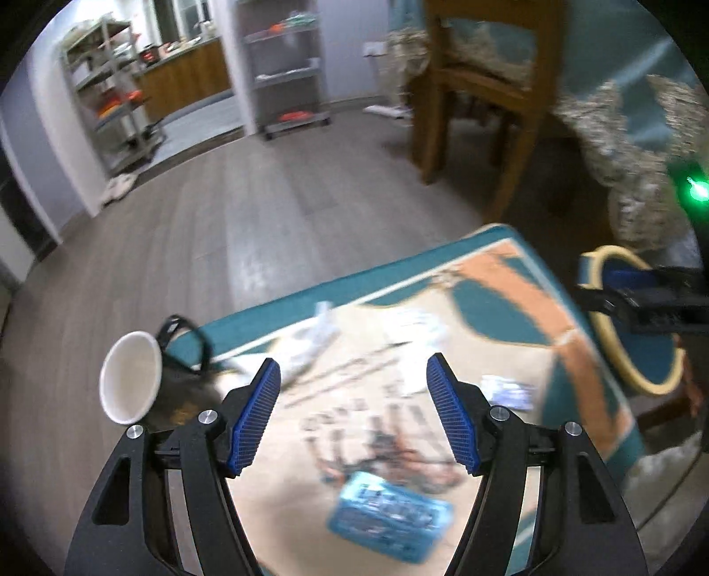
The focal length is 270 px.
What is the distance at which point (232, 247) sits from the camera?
0.72 m

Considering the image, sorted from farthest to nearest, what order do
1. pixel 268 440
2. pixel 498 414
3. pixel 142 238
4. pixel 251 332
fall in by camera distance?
pixel 142 238
pixel 251 332
pixel 268 440
pixel 498 414

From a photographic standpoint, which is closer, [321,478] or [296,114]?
[321,478]

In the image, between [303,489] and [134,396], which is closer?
[134,396]

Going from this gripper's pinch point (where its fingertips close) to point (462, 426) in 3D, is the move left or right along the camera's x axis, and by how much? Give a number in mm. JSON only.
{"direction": "right", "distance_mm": 33}

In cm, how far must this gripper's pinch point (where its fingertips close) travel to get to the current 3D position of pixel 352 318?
17.0

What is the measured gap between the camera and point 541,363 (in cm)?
25.0

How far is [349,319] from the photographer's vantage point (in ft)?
0.98

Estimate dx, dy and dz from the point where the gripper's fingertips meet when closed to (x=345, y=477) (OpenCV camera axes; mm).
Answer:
(-9, 134, 77)

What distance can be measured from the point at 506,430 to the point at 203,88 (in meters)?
3.43

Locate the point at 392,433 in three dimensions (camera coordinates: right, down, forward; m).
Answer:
(0.035, 0.132, 0.231)

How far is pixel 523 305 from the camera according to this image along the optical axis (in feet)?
0.96

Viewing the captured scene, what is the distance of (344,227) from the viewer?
0.73 metres

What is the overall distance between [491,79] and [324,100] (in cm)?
107.8

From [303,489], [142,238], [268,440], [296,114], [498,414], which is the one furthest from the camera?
[296,114]

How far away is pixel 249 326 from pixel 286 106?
1353 millimetres

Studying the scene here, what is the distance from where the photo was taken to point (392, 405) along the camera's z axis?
24.6cm

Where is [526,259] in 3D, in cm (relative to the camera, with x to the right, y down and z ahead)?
(24.2, -4.6, 32.9)

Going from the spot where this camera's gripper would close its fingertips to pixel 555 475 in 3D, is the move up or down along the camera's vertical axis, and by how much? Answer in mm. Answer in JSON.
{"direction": "down", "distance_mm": 17}

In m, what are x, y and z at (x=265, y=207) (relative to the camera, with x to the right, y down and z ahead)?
(-0.291, -0.278, 0.823)

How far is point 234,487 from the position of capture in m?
0.20

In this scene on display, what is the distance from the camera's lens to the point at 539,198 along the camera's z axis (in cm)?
79.3

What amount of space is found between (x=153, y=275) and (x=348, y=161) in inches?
31.52

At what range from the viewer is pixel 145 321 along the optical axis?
59.6 centimetres

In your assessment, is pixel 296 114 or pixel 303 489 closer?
pixel 303 489

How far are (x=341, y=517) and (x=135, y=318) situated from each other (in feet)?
2.51

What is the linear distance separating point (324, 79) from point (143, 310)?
4.530 ft
